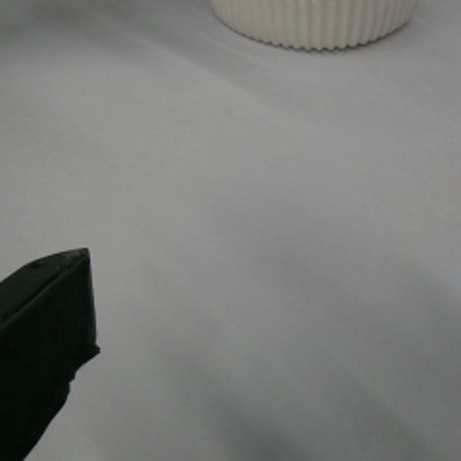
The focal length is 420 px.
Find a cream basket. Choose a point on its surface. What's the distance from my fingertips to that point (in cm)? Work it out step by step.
Where the fingertips would meet: at (287, 254), depth ≈ 11.2 cm
Cream basket: at (310, 22), depth ≈ 24.5 cm
Ahead = object depth - fingertip depth = 24.5 - 11.2 = 13.3 cm
Right of the fingertips ≈ 2.4 cm
Down from the fingertips ≈ -12.9 cm
Distance = √(ahead² + right² + down²) = √(13.3² + 2.4² + (-12.9)²) = 18.7 cm
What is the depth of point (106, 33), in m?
0.300
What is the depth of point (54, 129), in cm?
23.2
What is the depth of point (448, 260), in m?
0.157
